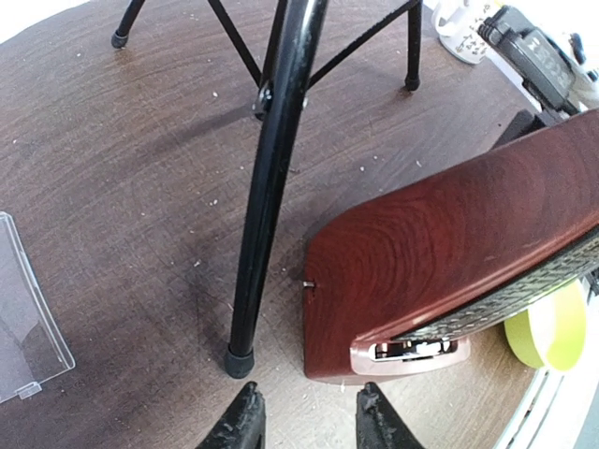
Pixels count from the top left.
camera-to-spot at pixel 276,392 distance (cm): 19
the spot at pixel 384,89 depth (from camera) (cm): 33
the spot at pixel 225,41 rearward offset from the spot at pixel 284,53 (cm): 21
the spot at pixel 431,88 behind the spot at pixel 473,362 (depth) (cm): 13
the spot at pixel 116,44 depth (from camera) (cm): 25
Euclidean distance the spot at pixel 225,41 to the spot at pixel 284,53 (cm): 27
